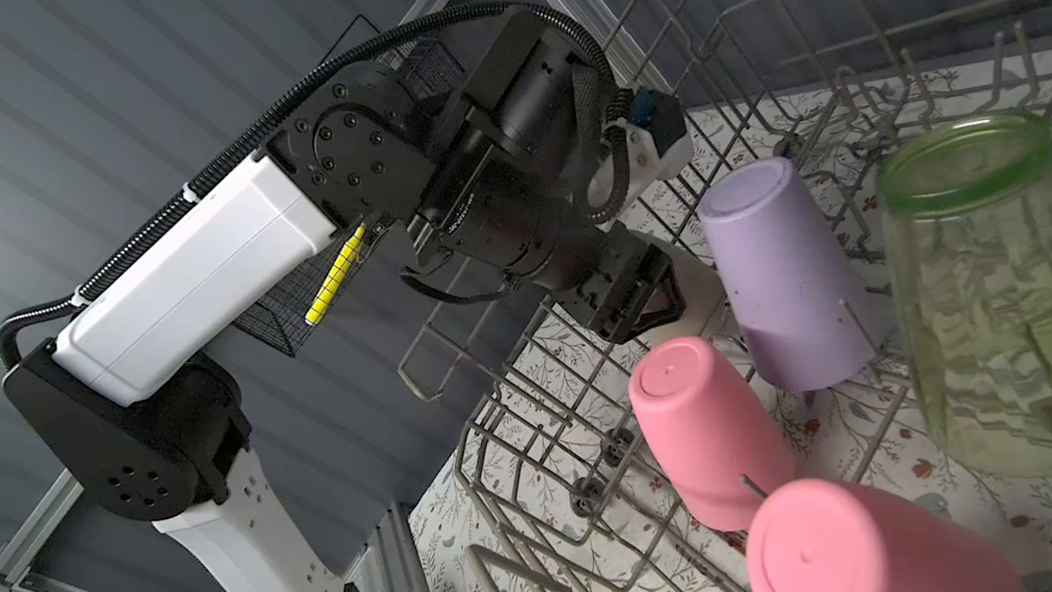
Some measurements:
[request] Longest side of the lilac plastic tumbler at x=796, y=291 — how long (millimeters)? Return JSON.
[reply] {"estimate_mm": 140}
